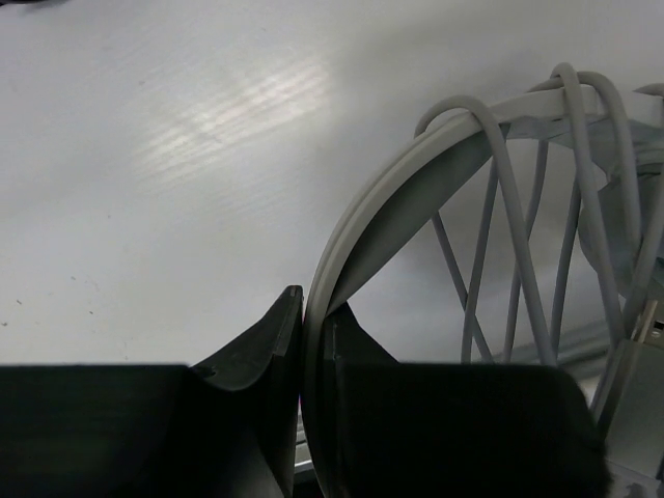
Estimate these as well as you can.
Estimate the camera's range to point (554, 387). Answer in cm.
Point (554, 387) lies at roughly 3.5 centimetres from the camera.
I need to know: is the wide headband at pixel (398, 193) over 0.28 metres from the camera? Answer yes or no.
No.
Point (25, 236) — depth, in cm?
In camera coordinates, point (25, 236) has a depth of 27.7 centimetres.
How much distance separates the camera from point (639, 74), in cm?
Looking through the camera, point (639, 74) is about 22.3 centimetres away.
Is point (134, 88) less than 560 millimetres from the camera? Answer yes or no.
Yes.
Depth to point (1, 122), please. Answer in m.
Measured from the camera, point (1, 122) is 0.248 metres away.
